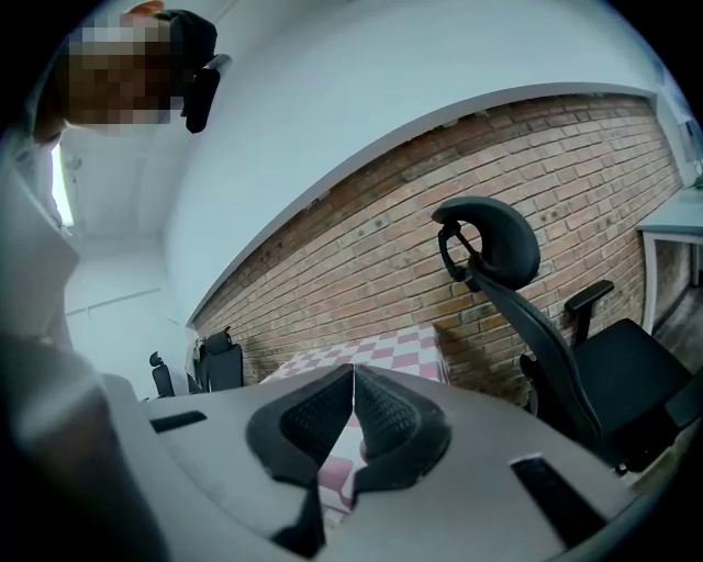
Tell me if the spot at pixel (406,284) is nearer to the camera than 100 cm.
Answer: Yep.
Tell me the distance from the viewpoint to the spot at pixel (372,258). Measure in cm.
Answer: 67.7 cm.
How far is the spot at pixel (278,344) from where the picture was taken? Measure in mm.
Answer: 1043 mm.
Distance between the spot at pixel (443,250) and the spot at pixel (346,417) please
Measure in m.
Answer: 0.357 m.
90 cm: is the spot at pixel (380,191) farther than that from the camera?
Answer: Nope.
